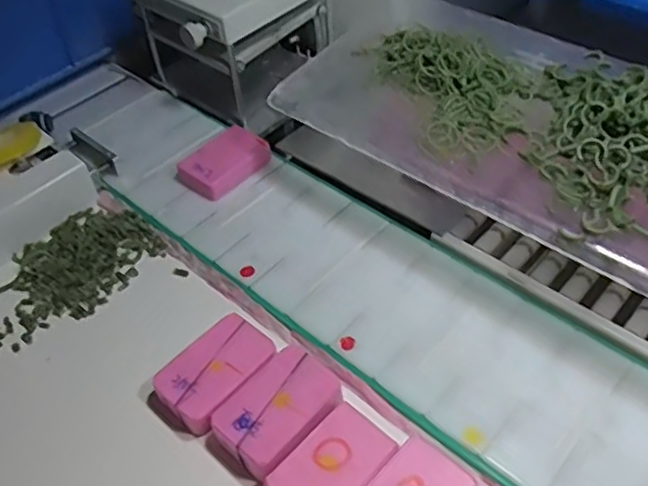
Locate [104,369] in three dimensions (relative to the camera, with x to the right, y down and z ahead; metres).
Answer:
(-0.144, 0.083, 0.427)

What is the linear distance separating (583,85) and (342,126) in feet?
0.51

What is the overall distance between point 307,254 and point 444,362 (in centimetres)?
13.2

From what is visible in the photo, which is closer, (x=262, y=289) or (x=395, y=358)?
(x=395, y=358)

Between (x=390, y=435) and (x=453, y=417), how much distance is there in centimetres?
4.1

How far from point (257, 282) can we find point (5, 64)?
362 mm

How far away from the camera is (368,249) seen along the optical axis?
480 mm

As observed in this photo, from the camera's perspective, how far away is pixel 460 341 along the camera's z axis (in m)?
0.42

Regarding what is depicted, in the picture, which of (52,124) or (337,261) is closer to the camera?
(337,261)

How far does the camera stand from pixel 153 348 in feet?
1.42

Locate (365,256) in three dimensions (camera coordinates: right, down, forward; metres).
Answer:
(0.030, 0.010, 0.474)

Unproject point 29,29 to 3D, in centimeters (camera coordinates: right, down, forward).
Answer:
(-28.4, -20.6, 62.7)

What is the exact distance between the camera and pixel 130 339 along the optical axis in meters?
0.44

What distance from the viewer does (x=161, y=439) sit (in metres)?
0.40

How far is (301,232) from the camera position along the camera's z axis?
49.4 centimetres

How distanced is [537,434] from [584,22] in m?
0.50

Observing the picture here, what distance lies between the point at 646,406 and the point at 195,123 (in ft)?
1.42

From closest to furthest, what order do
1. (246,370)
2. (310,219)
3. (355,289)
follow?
(246,370) < (355,289) < (310,219)

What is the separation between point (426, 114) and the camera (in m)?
0.43

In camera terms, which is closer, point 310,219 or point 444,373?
point 444,373

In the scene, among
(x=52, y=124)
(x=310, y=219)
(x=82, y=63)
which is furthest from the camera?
(x=82, y=63)

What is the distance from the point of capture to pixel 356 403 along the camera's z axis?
1.263 ft

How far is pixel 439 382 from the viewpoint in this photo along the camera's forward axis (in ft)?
1.31
